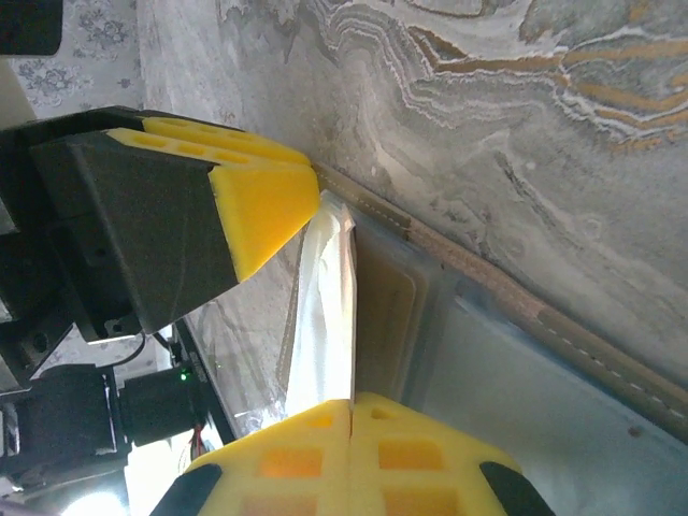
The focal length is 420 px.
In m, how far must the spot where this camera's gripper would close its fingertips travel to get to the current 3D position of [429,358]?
0.032

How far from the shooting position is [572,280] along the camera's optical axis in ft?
0.259

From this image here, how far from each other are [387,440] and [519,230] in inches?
1.96

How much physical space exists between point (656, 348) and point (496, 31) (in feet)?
0.220

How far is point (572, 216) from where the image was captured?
7.7cm

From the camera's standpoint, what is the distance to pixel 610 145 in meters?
0.070

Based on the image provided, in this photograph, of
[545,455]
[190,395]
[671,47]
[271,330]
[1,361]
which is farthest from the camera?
[190,395]

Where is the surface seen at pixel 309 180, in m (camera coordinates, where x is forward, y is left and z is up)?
(0.137, 0.012, 0.025)

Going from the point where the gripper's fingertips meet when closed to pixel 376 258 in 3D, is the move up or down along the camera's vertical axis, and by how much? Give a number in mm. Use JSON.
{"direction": "up", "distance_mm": 35}

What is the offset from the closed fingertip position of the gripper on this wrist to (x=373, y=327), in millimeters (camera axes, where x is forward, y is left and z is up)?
(41, -8, 13)

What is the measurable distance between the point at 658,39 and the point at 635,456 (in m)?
0.068

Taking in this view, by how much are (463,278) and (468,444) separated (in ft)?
0.142

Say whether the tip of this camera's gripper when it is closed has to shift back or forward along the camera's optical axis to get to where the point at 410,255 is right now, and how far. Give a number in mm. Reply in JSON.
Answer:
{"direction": "forward", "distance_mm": 23}

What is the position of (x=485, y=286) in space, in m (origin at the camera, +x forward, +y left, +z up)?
(0.097, -0.032, -0.006)

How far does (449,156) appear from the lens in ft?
0.332

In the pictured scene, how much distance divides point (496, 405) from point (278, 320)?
134mm

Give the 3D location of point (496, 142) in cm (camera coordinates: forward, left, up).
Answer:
(8.9, -3.2, 2.5)

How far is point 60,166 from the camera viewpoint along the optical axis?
11.0 cm

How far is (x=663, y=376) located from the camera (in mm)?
68

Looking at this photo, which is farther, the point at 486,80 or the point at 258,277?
the point at 258,277

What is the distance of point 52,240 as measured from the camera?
0.119 metres

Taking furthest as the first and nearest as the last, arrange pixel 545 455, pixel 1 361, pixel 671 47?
1. pixel 1 361
2. pixel 545 455
3. pixel 671 47

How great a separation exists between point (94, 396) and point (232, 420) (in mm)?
119

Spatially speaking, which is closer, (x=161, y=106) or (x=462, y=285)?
(x=462, y=285)

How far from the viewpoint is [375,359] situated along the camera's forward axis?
0.448 ft

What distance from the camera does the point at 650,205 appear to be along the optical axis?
66 millimetres

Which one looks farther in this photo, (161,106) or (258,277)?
(161,106)
